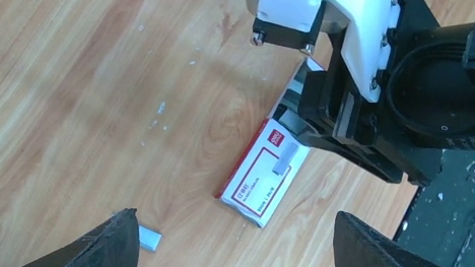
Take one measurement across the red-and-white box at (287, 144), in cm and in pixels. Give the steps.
Actual span ≈ 3.9 cm
Edge pixels: (261, 128), (306, 156)
Span in pixels = √((306 − 261)² + (156 − 128)²) = 53 px
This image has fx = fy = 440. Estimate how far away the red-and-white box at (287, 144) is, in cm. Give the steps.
Depth = focal length × actual span / span in pixels = 440 × 3.9 / 53 = 32.4 cm
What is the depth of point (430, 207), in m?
0.368
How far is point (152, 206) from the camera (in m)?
0.292
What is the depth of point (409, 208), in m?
0.365
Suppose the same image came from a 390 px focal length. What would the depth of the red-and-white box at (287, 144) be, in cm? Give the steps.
Depth = focal length × actual span / span in pixels = 390 × 3.9 / 53 = 28.7 cm
